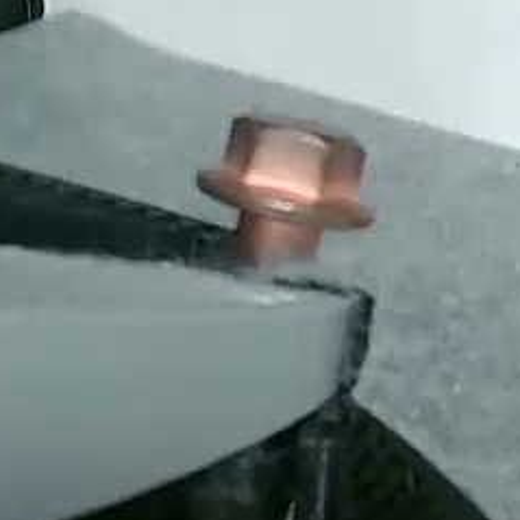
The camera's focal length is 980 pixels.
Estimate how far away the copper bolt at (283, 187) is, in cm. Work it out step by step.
True span: about 1.8 cm
Opposite edges: (274, 118), (294, 258)
Span in the image = sqrt((294 - 274)^2 + (258 - 118)^2) = 141 px
Depth = focal length * true span / span in the image = 980 * 1.8 / 141 = 12.5 cm
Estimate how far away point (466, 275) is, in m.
0.444
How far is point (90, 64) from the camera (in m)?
0.761
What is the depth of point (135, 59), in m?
0.769
